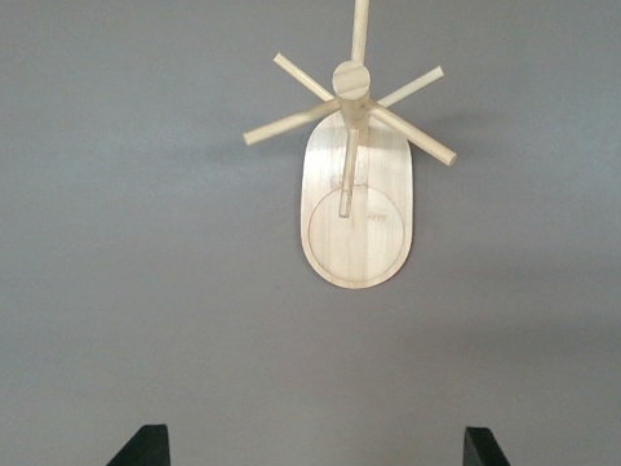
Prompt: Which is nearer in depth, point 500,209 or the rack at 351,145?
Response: the rack at 351,145

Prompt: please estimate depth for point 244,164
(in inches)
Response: 25.0in

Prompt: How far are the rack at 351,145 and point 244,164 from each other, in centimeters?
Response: 20.7cm

